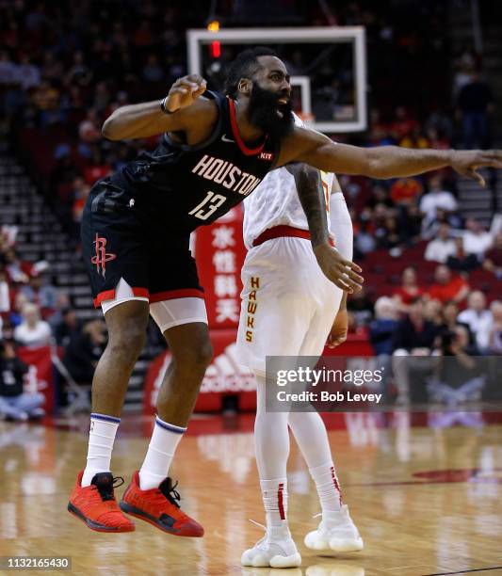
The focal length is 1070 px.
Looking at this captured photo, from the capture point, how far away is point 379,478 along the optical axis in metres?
8.11

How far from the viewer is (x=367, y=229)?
19266mm

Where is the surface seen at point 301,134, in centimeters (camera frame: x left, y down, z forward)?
(-24, -73, 509)

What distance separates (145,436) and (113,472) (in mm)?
2830

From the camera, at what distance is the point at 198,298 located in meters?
5.34

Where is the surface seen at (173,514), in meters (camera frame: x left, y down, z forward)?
(0.36, 1.07, 5.06)

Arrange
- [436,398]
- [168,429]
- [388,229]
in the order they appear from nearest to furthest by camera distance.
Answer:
[168,429], [436,398], [388,229]

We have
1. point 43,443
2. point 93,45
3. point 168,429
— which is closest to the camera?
point 168,429

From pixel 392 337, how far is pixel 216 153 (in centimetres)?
1036

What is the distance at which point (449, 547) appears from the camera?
5402 millimetres

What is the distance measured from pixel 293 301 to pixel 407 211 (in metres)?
14.3

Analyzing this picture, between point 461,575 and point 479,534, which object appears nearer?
point 461,575

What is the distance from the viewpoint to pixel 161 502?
5.11 metres

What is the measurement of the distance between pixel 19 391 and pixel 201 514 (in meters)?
8.12

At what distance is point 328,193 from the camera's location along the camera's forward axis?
5641mm

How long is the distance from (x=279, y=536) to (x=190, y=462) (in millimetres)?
4150

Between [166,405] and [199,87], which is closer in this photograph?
[199,87]

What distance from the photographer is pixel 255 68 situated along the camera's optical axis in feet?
16.3

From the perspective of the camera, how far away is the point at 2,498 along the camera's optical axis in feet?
24.1

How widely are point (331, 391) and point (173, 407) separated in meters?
1.06

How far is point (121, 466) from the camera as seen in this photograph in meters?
8.98

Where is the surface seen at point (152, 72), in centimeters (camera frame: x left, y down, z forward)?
(212, -461, 2298)

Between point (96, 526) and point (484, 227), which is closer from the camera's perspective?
point (96, 526)
